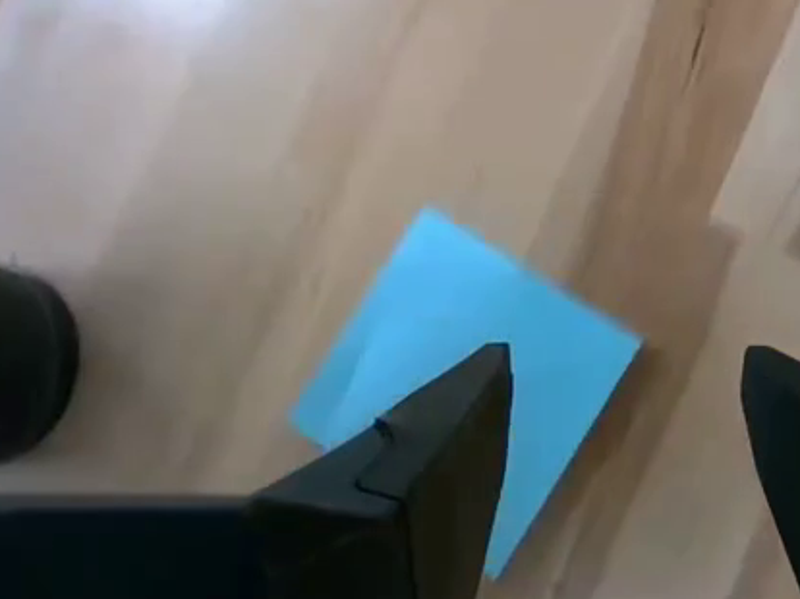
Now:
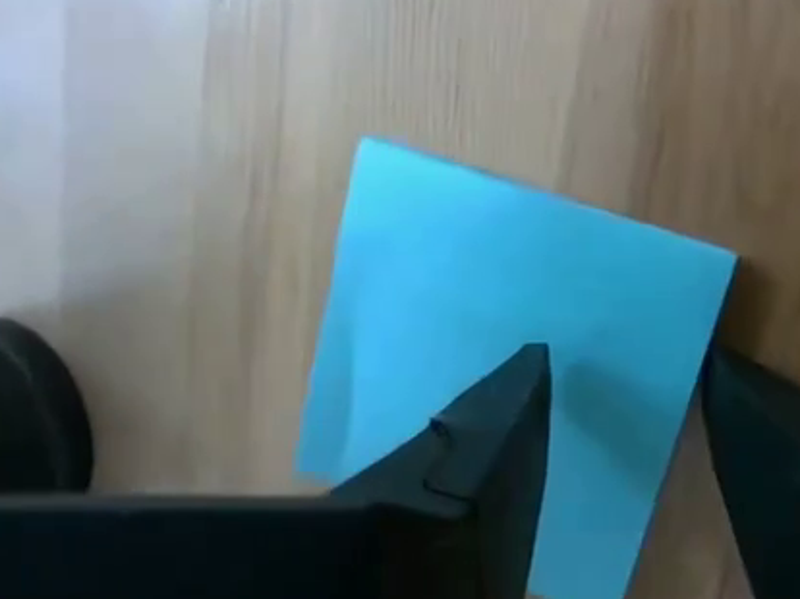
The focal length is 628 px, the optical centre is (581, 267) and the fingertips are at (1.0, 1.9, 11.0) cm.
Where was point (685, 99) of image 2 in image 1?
[615, 226]
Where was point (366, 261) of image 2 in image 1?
[396, 292]
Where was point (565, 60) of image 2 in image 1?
[547, 189]
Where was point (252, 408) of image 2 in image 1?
[244, 382]
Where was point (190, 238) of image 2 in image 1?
[240, 246]
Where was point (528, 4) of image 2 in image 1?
[531, 152]
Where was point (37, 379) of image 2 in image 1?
[55, 328]
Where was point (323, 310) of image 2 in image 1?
[346, 320]
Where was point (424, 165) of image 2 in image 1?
[460, 235]
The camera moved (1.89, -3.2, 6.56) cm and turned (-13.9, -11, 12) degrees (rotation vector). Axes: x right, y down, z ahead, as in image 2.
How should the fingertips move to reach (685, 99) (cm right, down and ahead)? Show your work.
Match in image 1: (615, 226)
Lens distortion: small
With the camera's turn undone = (615, 226) rotated by (13.9, 11, -12) degrees = (716, 44)
Shift in y = 44 − 99 = -55 px
Pixels from centre = 44 − 267 = -223 px
Depth = (focal length × move down − pixels from centre × move ahead) / shift = (628 × (-3.2) − (-223) × 6.56) / (-55) = (-2009.6 − (-1462.88)) / (-55) = -546.72 / (-55) = 9.9 cm
Right of the camera = (x − centre x) × depth / focal length = (685 − 581) × 9.9 / 628 = 1.6 cm
Down from the camera = (y − centre y) × depth / focal length = (99 − 267) × 9.9 / 628 = -2.6 cm
From the fingertips = (right, down, depth) − fingertips = (1.6, -2.6, 9.9) − (1.0, 1.9, 11.0) = (0.6, -4.5, -1.1) cm
Would closing now pinch that exact spot? no
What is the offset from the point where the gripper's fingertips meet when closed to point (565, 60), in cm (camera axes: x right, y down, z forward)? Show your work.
Match in image 1: (547, 189)
Lens distortion: small
With the camera's turn undone = (547, 189) rotated by (13.9, 11, -12) degrees = (636, 22)
Shift in x = 636 − 565 = 71 px
Pixels from centre = 636 − 581 = 55 px
Depth = (focal length × move right − pixels from centre × move ahead) / shift = (628 × 1.89 − 55 × 6.56) / 71 = (1186.92 − 360.8) / 71 = 826.12 / 71 = 11.6 cm
Right of the camera = (x − centre x) × depth / focal length = (565 − 581) × 11.6 / 628 = -0.3 cm
Down from the camera = (y − centre y) × depth / focal length = (60 − 267) × 11.6 / 628 = -3.8 cm
From the fingertips = (right, down, depth) − fingertips = (-0.3, -3.8, 11.6) − (1.0, 1.9, 11.0) = (-1.3, -5.7, 0.6) cm
Would closing now pinch that exact spot? no
